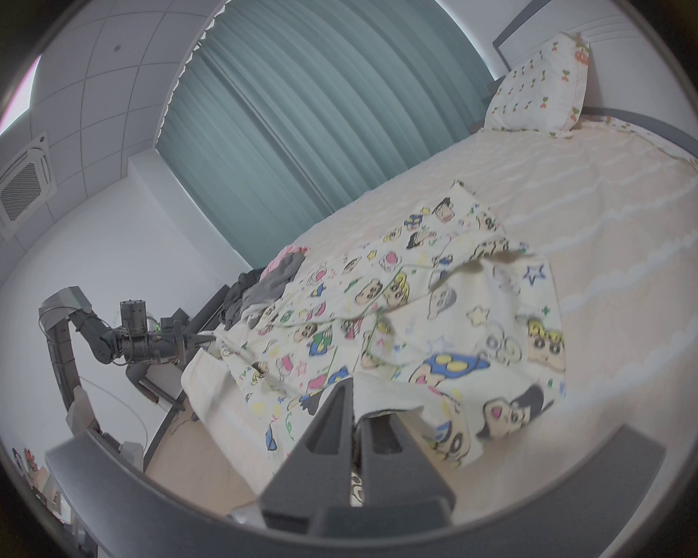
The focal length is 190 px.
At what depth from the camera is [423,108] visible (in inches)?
40.75

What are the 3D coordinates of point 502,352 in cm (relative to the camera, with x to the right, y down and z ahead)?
(11.1, 5.3, 11.1)

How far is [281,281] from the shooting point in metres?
0.657

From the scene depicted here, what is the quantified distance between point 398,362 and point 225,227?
111.99 inches

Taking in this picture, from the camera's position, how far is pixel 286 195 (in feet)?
5.874

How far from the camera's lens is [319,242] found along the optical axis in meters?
0.923

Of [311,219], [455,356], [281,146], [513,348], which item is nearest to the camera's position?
[513,348]

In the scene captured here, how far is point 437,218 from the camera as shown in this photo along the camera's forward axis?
314 millimetres

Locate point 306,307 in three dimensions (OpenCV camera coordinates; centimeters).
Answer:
(-9.3, 6.4, 41.7)

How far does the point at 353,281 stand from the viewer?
1.245 ft

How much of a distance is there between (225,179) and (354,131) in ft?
5.119

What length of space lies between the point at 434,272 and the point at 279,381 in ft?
0.896

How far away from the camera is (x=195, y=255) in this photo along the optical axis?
2.159 m

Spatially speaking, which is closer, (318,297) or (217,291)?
(318,297)

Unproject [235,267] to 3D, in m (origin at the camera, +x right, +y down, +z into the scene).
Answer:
(-1.620, -0.167, 2.510)

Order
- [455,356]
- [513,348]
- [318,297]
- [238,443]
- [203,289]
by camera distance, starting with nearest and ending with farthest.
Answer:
[513,348] → [455,356] → [238,443] → [318,297] → [203,289]

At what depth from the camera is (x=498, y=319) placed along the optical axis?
127mm

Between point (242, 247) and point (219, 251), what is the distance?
1.127 ft

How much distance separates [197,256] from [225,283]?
0.533 metres

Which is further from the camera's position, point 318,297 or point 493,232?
point 318,297

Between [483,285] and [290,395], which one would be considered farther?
[290,395]

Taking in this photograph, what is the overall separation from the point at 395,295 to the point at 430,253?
0.303 feet

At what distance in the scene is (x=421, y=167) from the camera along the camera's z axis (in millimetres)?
885
